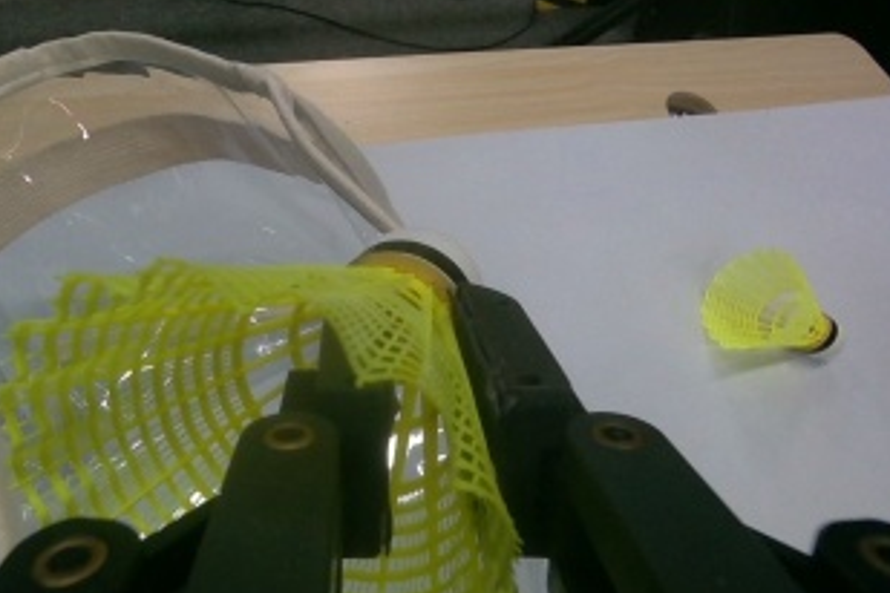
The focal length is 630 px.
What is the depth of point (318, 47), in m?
1.421
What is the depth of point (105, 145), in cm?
25.5
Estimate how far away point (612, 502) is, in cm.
6.1
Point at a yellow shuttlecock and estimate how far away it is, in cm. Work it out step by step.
Location: (761, 312)
Edges: (768, 345), (772, 247)
Size in pixels = √((772 − 768)² + (345 − 247)²) = 98 px
Actual size ≈ 5.9 cm
Distance = focal length × actual size / size in pixels = 630 × 5.9 / 98 = 37.9 cm
